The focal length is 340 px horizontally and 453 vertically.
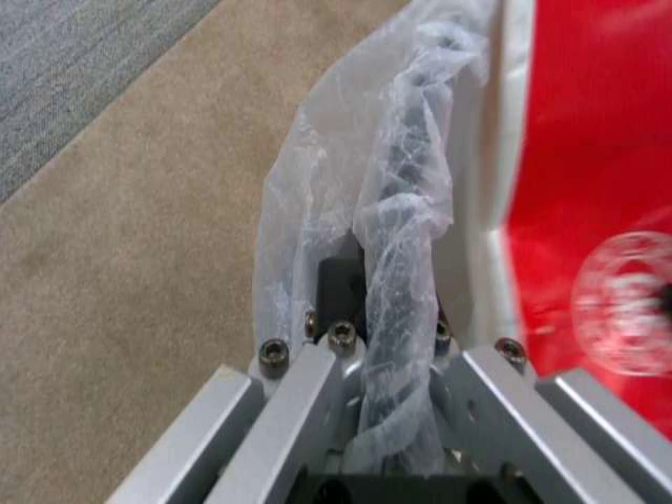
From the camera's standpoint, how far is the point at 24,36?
542mm

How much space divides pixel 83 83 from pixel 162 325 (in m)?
0.350

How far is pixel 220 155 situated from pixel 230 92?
4.42 inches

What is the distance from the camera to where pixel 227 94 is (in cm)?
57.7

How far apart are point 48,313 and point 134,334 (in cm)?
9.4

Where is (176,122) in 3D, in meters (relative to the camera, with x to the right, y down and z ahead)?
(-0.247, -0.153, 0.528)

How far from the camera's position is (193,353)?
1.277ft

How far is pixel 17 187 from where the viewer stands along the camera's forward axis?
434mm

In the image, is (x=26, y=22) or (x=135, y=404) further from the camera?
(x=26, y=22)

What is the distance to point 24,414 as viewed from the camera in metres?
0.332

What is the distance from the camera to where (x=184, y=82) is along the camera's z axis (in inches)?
22.32

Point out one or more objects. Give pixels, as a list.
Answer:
- crinkly plastic bag (403, 202)

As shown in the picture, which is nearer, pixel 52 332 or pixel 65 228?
pixel 52 332

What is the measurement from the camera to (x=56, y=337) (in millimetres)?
366

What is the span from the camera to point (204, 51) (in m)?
0.611

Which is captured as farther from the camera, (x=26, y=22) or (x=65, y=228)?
(x=26, y=22)

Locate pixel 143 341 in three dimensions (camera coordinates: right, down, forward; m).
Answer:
(-0.218, 0.075, 0.384)

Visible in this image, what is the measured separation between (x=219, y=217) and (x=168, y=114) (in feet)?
0.564
